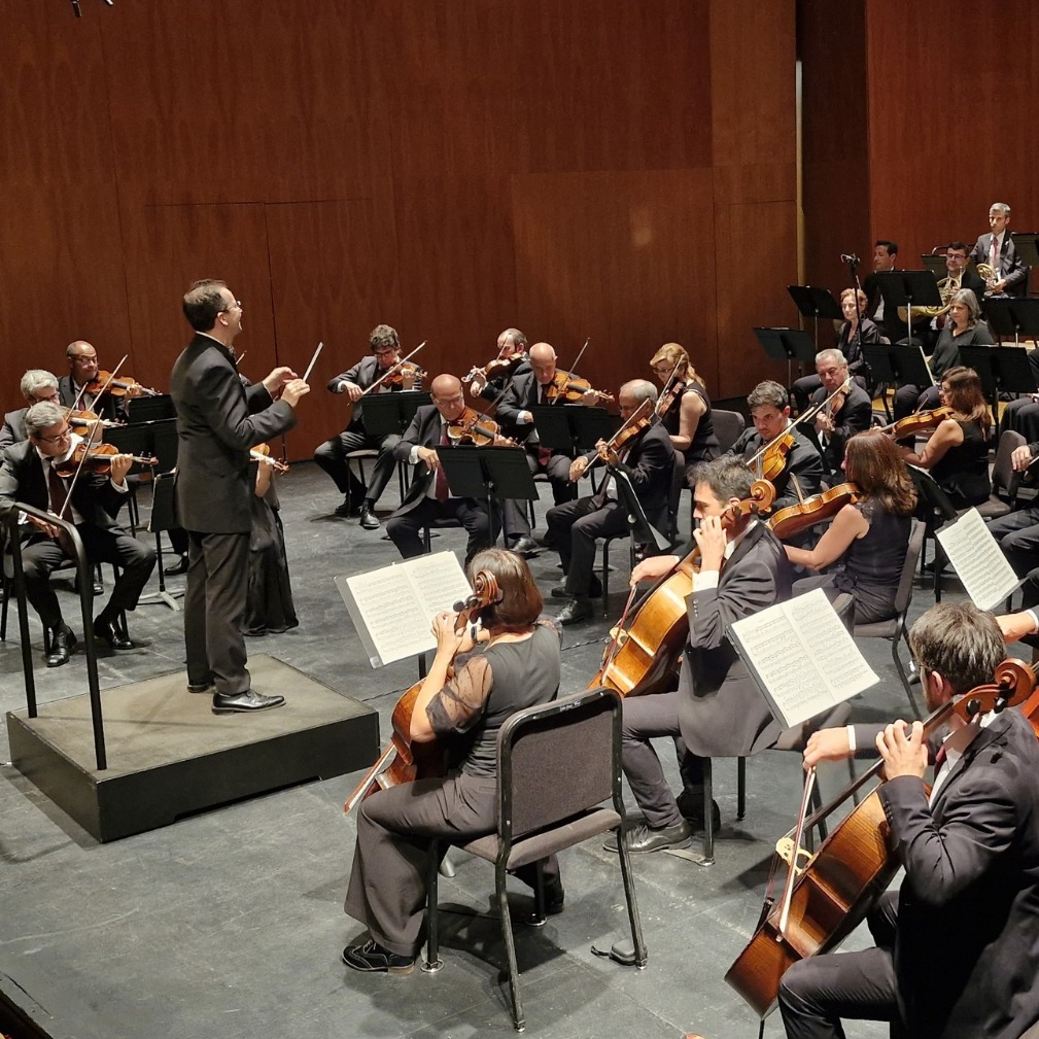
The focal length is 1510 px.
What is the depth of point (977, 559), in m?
5.152
